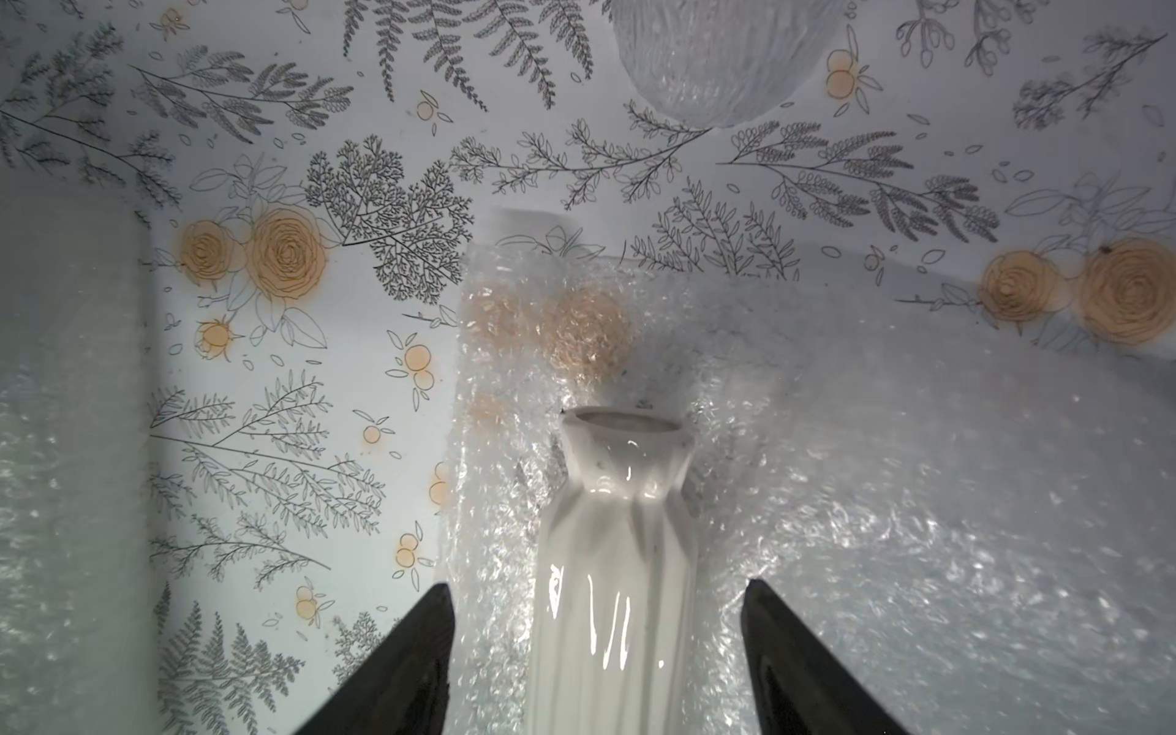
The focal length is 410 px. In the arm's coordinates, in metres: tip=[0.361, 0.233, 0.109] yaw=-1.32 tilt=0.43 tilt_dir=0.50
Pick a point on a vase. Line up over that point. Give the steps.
Vase: at (613, 495)
Spot straight below the gripper: (609, 529)
Gap right in the picture ≈ 0.001 m
Gap up in the picture ≈ 0.010 m
Picture right, in the arm's axes = (cos(yaw), sin(yaw)) = (cos(-1.32), sin(-1.32)) = (0.248, -0.969)
Picture up, in the arm's axes = (-sin(yaw), cos(yaw)) = (0.969, 0.248)
Move = gap right × picture right + gap up × picture up = 0.001 × (0.248, -0.969) + 0.010 × (0.969, 0.248) = (0.010, 0.002) m
Target = tip + move = (0.361, 0.233) + (0.010, 0.002) = (0.371, 0.235) m
Distance to move = √(0.010² + 0.002²) = 0.010 m
Lined up to begin with (within 0.02 m)? 0.010 < 0.02, so yes
